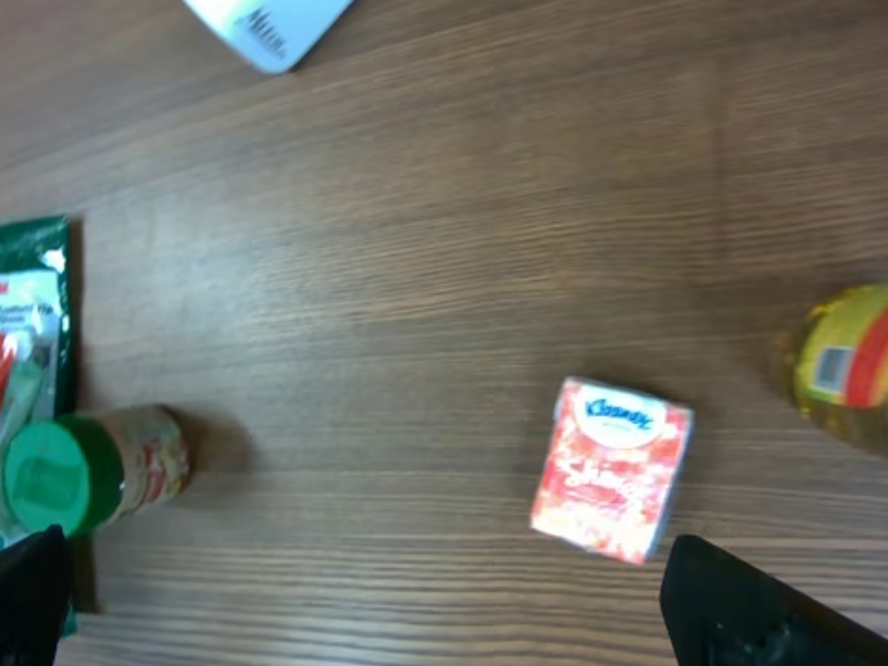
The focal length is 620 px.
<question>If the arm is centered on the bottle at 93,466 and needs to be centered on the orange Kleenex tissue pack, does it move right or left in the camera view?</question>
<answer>right</answer>
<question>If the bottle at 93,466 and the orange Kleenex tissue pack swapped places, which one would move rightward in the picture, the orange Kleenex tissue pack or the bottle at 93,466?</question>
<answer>the bottle</answer>
